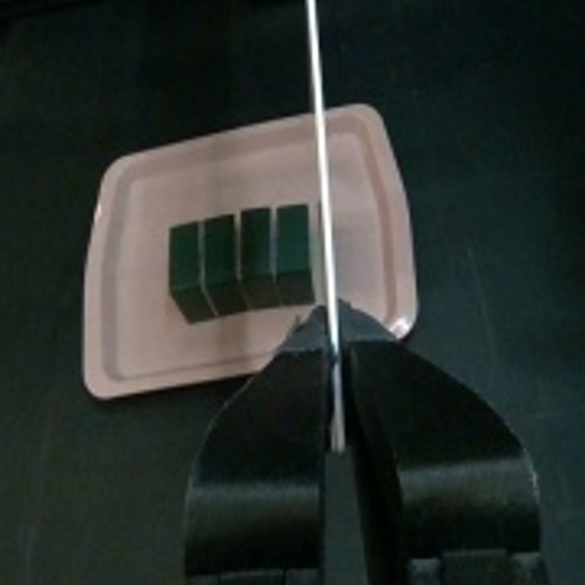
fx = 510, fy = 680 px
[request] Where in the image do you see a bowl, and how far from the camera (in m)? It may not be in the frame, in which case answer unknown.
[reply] unknown
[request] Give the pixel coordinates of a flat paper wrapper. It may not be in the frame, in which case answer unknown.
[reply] unknown
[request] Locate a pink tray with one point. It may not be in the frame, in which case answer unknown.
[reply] (125, 307)
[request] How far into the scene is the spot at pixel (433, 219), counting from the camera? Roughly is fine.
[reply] Roughly 0.35 m.
